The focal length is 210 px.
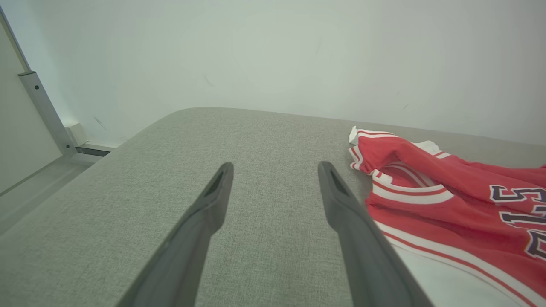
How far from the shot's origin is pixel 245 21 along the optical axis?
53.4 centimetres

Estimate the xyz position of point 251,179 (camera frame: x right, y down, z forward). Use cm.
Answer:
(-2.8, 2.2, 26.5)

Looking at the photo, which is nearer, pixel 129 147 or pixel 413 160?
pixel 413 160

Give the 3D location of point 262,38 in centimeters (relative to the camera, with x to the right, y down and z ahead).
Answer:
(-2.8, -32.9, 54.8)

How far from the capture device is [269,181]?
0.261 metres

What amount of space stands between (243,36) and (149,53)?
0.977 feet

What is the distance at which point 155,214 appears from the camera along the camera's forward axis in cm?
22.2

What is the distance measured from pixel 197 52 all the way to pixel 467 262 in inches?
27.54

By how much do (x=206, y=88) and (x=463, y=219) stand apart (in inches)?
25.91

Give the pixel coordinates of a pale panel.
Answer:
(17, 140)

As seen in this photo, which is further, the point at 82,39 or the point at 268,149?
the point at 82,39

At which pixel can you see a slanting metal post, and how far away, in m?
[45,113], 0.656 m

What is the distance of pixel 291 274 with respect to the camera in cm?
17.8

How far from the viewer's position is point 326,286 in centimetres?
17.1

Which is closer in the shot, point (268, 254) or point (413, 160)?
point (268, 254)

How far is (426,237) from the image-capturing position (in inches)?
7.61

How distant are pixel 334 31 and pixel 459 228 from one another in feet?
1.672

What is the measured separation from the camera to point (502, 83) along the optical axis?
0.510 meters

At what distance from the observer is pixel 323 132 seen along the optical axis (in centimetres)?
37.9
